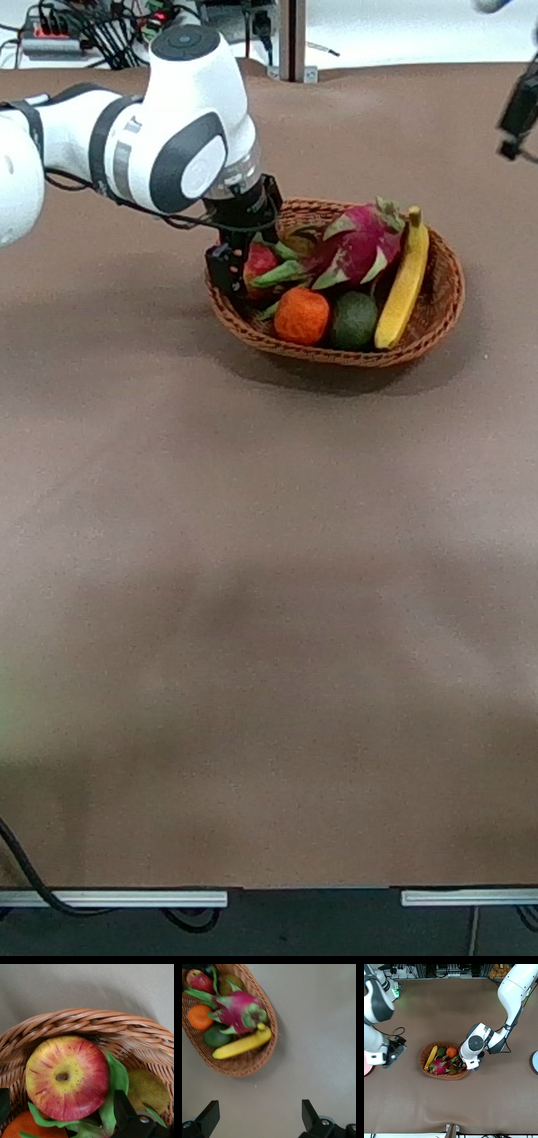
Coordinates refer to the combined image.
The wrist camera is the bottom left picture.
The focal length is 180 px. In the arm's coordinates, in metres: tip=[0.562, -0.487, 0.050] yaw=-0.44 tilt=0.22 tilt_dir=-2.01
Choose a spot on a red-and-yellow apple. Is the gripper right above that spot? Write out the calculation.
Red-and-yellow apple: at (67, 1077)
Spot straight below the gripper: (62, 1100)
Error right in the picture ≈ 0.007 m
Error up in the picture ≈ 0.035 m
Picture right, in the arm's axes = (cos(yaw), sin(yaw)) = (cos(-0.44), sin(-0.44)) = (0.905, -0.426)
Picture up, in the arm's axes = (-sin(yaw), cos(yaw)) = (0.426, 0.905)
Move = error right × picture right + error up × picture up = 0.007 × (0.905, -0.426) + 0.035 × (0.426, 0.905) = (0.021, 0.029) m
Goal = tip + move = (0.562, -0.487) + (0.021, 0.029) = (0.583, -0.458) m
Distance to move = √(0.021² + 0.029²) = 0.036 m
Lined up (within 0.02 m)? 0.036 ≥ 0.02, so no
